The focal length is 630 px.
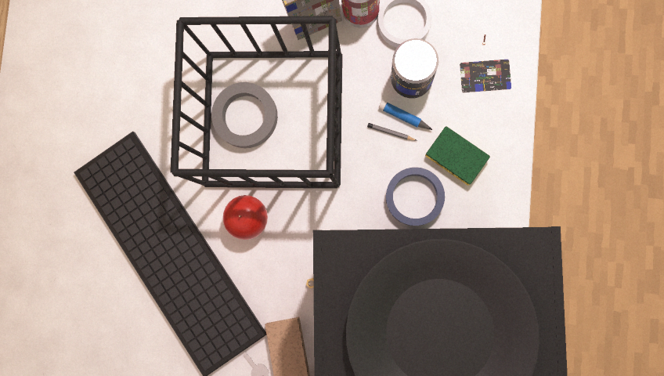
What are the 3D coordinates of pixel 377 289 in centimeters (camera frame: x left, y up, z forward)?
(-5.5, -12.2, 75.2)

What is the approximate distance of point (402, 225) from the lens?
3.563 feet

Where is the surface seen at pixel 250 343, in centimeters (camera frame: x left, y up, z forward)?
(13.9, -26.6, 107.2)

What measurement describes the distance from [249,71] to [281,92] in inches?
2.80

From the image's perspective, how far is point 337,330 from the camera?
0.765 metres

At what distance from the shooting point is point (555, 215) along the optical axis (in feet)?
5.665

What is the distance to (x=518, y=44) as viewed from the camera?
3.612 ft

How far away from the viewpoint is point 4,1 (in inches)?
45.69

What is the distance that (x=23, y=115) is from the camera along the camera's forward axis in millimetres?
1154

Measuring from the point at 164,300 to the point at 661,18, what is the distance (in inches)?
60.70

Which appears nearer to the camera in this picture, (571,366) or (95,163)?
(95,163)

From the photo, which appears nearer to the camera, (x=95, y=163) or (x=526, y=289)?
(x=526, y=289)

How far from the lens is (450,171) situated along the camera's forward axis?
1065 millimetres

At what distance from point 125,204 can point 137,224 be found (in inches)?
1.62

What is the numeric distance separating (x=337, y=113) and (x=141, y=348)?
0.538 m

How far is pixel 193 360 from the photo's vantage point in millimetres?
1090

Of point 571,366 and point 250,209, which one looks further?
point 571,366
